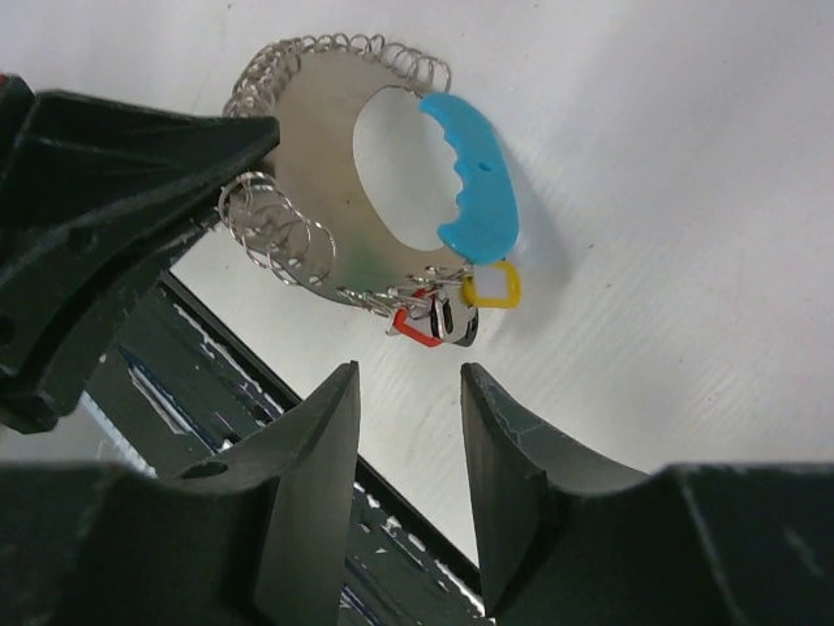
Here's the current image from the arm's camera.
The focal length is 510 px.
L/R offset from the gripper to the blue grip: Right by 29 mm
the blue grip approach depth from fingertips: 72 mm
end effector to the yellow tag axial: 60 mm
TCP lateral offset to the yellow tag: Right by 33 mm
